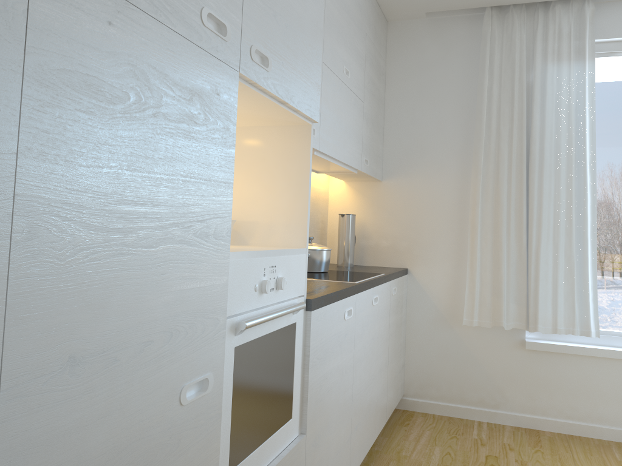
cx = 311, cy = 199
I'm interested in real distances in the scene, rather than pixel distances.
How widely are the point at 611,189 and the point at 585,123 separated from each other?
0.46 meters

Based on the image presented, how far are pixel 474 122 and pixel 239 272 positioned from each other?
8.85 feet

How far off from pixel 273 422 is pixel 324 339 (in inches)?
17.2

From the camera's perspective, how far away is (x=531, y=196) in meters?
3.37

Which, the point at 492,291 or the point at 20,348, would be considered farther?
the point at 492,291

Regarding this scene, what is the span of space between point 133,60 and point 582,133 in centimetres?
314

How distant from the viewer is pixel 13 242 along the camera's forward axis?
696 mm

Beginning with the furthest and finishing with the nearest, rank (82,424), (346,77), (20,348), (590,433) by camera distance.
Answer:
(590,433), (346,77), (82,424), (20,348)

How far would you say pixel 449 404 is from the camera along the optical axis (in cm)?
354

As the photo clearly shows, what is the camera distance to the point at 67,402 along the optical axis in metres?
0.79

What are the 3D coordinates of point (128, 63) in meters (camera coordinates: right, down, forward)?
(-0.31, -0.23, 0.90)

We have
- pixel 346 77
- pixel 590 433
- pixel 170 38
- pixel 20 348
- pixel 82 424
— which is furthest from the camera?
pixel 590 433

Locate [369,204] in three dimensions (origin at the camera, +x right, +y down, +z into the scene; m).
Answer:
(0.42, 0.04, 3.81)

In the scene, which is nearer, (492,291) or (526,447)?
(526,447)

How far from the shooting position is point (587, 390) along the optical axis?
10.8ft

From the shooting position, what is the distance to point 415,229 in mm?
3695

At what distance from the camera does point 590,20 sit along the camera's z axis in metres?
3.40

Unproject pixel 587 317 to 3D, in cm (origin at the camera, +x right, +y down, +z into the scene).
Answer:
(166, 71, 322)

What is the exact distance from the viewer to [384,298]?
297 centimetres

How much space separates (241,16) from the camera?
1.29m

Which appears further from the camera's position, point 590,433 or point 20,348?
point 590,433

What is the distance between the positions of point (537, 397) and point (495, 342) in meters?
0.40

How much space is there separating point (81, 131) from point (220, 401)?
0.71 m
